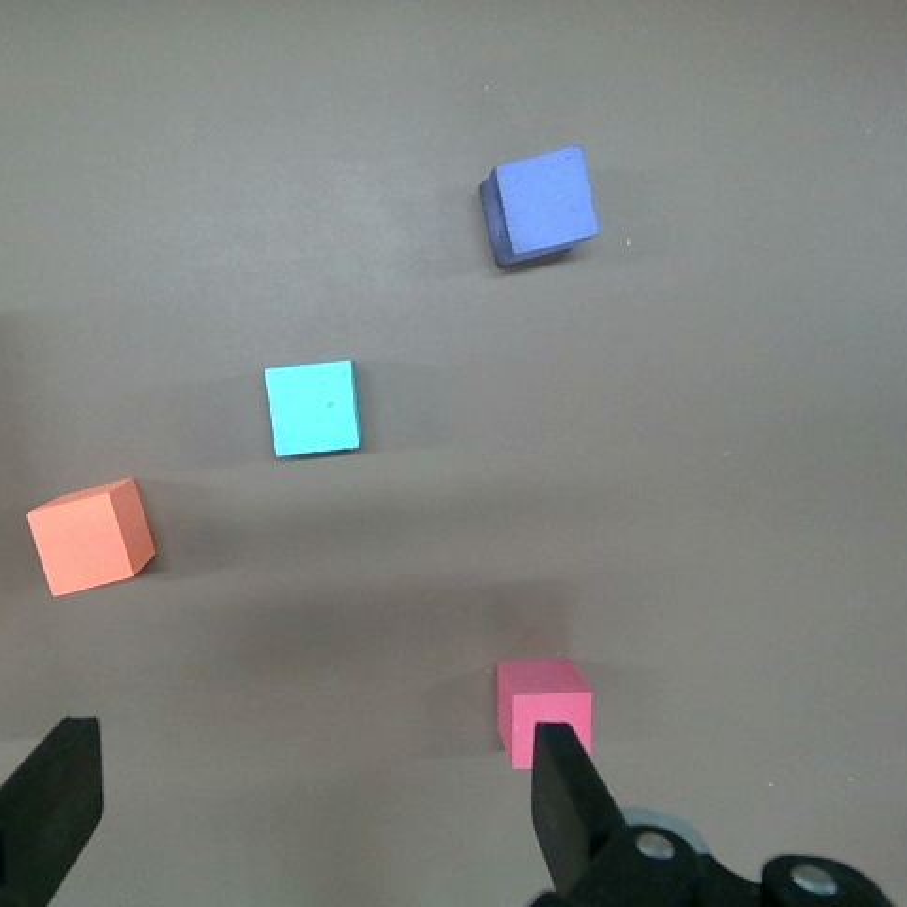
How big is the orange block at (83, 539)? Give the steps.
Real span ≈ 7.9 cm
Opposite edges: (37, 553), (146, 522)
Span in the image = √((146 − 37)² + (553 − 522)²) = 113 px
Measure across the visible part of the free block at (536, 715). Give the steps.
Real span ≈ 6.6 cm
Opposite edges: (499, 715), (590, 715)
Span in the image = 590 − 499 = 91 px
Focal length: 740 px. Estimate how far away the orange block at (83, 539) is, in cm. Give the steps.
Distance from the camera = focal length × real span / span in the image = 740 × 7.9 / 113 = 51.7 cm
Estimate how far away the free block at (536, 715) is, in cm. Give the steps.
Distance from the camera = focal length × real span / span in the image = 740 × 6.6 / 91 = 53.7 cm
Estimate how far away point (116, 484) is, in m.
0.54
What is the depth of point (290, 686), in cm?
58.8
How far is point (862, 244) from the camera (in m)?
0.54
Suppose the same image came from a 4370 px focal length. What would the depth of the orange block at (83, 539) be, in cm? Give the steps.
Distance from the camera = focal length × real span / span in the image = 4370 × 7.9 / 113 = 305.5 cm
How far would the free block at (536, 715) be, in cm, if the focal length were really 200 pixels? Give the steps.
Distance from the camera = focal length × real span / span in the image = 200 × 6.6 / 91 = 14.5 cm
